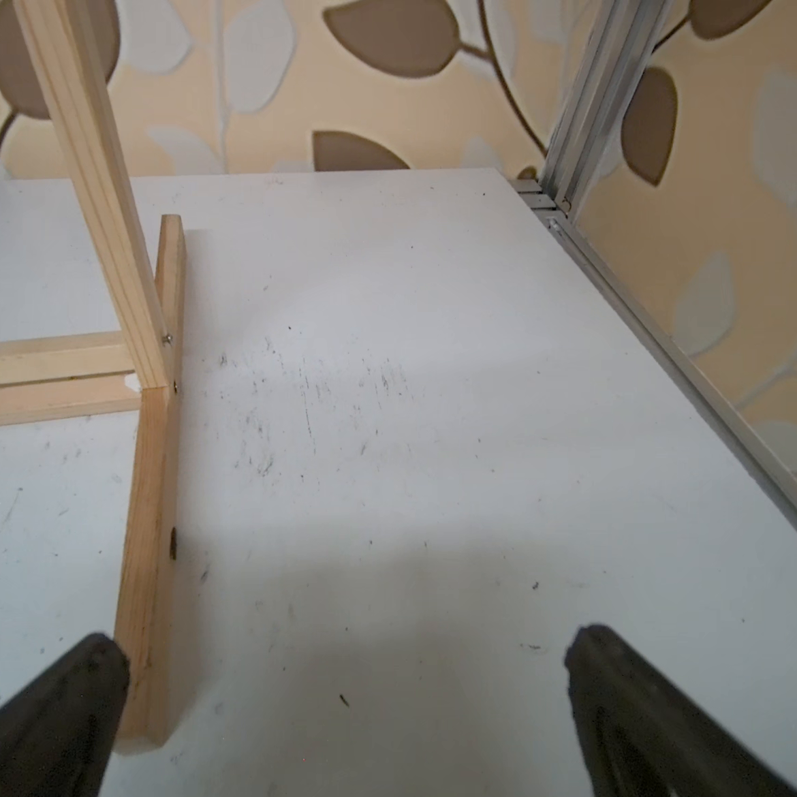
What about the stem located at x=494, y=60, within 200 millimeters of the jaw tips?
No.
